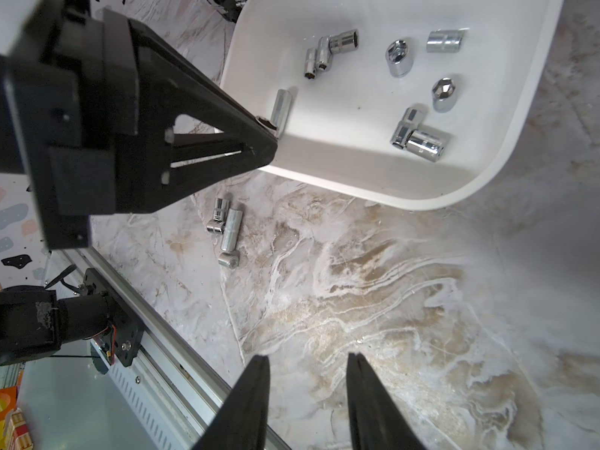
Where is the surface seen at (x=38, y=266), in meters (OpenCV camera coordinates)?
(-0.616, 0.091, 0.619)

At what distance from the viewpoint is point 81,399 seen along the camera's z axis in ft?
1.588

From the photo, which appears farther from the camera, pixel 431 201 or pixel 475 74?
pixel 475 74

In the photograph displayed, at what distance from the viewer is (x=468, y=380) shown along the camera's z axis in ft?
0.614

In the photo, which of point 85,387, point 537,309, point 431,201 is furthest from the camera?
point 85,387

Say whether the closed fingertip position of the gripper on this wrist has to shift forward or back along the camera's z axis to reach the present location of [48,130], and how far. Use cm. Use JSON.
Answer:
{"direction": "back", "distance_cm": 1.7}

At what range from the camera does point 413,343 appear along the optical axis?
208mm

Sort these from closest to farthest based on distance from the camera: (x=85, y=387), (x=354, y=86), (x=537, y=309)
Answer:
(x=537, y=309)
(x=354, y=86)
(x=85, y=387)

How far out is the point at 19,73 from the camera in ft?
0.230

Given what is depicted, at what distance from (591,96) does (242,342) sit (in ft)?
1.200

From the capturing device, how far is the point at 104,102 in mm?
84

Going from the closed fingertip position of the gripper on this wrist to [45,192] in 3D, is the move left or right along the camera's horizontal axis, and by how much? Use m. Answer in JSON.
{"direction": "left", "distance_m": 0.088}

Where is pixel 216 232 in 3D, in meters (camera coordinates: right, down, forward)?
(-0.103, 0.008, 0.320)

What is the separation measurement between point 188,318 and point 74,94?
0.331m

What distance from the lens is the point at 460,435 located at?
187 millimetres

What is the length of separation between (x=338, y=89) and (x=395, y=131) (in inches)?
3.21

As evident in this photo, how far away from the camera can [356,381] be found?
80 millimetres

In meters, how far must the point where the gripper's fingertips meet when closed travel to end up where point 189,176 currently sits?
0.099

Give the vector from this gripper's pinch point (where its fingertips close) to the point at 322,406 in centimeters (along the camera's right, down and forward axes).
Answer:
(1.8, 11.4, 15.0)

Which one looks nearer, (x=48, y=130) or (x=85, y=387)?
(x=48, y=130)

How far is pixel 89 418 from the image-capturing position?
46.4cm

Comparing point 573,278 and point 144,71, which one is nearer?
point 144,71

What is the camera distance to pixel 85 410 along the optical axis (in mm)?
472

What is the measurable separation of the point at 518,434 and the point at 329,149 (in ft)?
0.842

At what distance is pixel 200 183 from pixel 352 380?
0.357 feet

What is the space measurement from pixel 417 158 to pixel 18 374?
1.019m

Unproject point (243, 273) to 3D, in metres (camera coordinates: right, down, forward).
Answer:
(-0.068, 0.055, 0.309)
